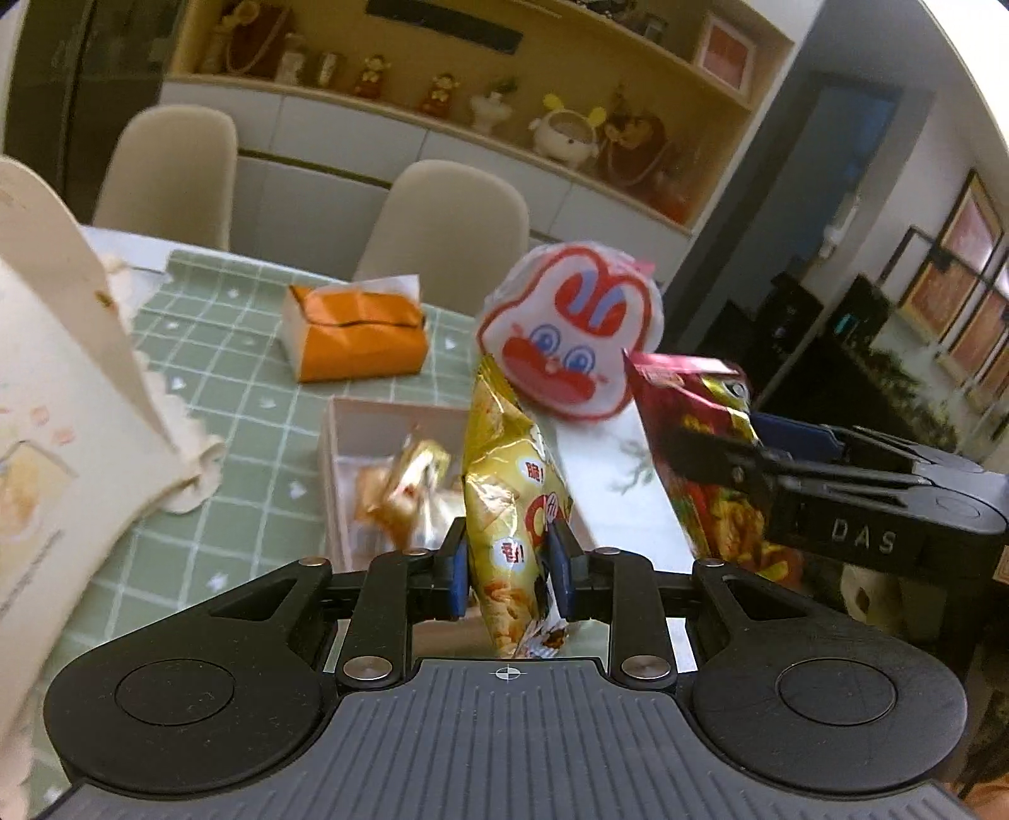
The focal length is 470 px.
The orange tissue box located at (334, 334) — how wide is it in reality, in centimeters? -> ~9.6 centimeters
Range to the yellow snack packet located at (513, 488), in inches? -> ~5.4 inches
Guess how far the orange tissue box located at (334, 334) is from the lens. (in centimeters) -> ~44.5 centimeters
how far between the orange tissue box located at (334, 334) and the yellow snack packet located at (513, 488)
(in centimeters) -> ~36.8 centimeters
